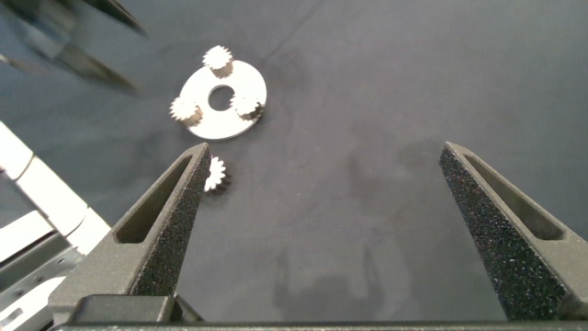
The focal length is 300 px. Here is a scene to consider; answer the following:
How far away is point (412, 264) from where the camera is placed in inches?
14.75

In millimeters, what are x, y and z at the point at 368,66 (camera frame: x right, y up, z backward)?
(111, 156, -469)

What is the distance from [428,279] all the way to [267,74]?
0.38 meters

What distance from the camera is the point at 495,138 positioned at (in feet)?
1.35

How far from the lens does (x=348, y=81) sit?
464 mm

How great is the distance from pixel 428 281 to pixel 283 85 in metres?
0.34

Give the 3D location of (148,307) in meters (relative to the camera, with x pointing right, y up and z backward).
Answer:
(-0.031, -0.029, -0.060)

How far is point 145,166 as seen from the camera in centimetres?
45.6

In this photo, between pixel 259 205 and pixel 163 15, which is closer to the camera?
pixel 259 205

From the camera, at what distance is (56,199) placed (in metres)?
0.48

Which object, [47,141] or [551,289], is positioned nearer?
[551,289]

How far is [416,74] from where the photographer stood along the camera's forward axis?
456 millimetres

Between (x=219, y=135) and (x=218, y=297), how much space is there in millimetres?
226

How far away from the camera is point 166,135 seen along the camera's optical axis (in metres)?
0.47

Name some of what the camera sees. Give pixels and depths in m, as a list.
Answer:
- disc [207, 121]: 0.460 m

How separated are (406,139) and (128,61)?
489 mm

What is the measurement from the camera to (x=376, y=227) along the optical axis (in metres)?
0.39

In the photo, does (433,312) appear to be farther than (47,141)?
No
